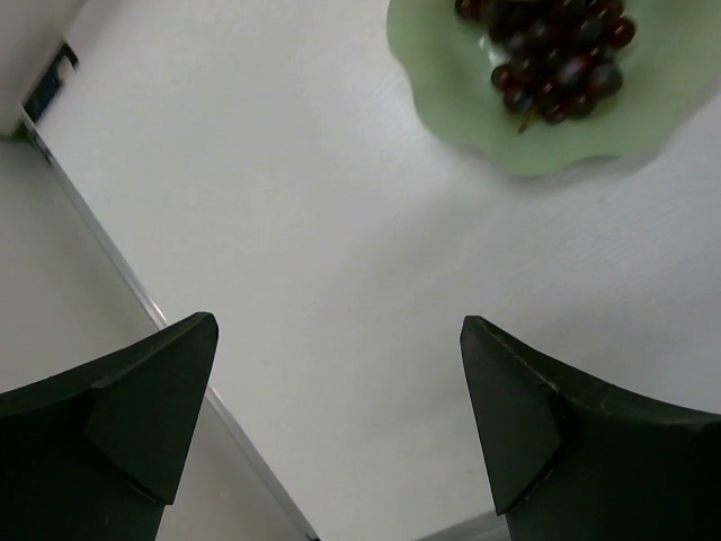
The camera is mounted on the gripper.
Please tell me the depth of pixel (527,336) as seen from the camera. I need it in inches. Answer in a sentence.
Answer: Looking through the camera, pixel (527,336) is about 15.6 inches away.
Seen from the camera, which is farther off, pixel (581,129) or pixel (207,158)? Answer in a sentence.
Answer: Of pixel (581,129) and pixel (207,158), the one sitting further away is pixel (207,158).
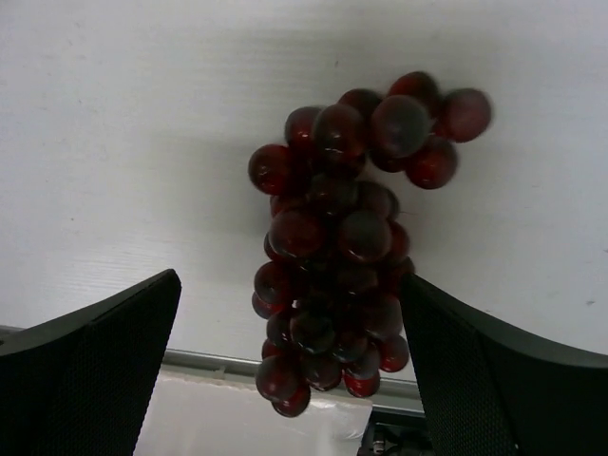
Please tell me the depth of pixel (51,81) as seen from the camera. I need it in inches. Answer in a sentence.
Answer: Looking through the camera, pixel (51,81) is about 6.2 inches away.
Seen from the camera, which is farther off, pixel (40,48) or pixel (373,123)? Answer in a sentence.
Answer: Of pixel (40,48) and pixel (373,123), the one sitting further away is pixel (40,48).
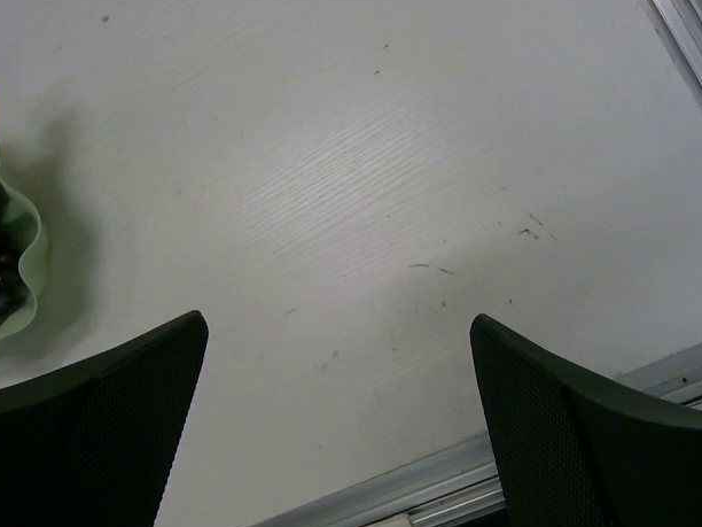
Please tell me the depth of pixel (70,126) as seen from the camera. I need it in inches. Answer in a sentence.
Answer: Looking through the camera, pixel (70,126) is about 16.9 inches away.
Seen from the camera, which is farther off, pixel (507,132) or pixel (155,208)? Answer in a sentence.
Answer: Of pixel (507,132) and pixel (155,208), the one sitting further away is pixel (155,208).
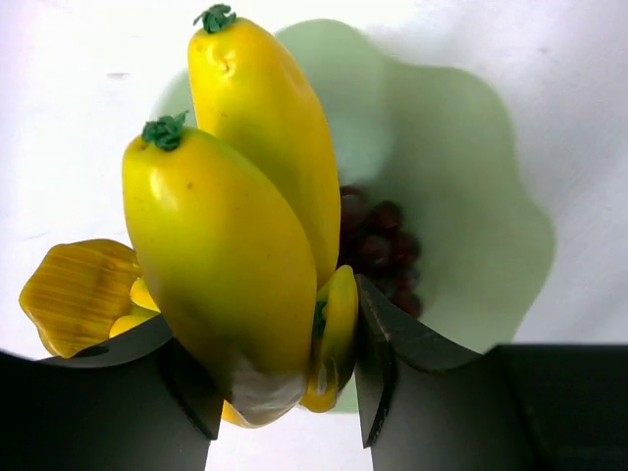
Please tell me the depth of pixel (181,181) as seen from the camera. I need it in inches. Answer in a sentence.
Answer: Looking through the camera, pixel (181,181) is about 2.5 inches away.
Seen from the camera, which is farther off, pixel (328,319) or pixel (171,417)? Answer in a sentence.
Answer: Of pixel (328,319) and pixel (171,417), the one sitting further away is pixel (328,319).
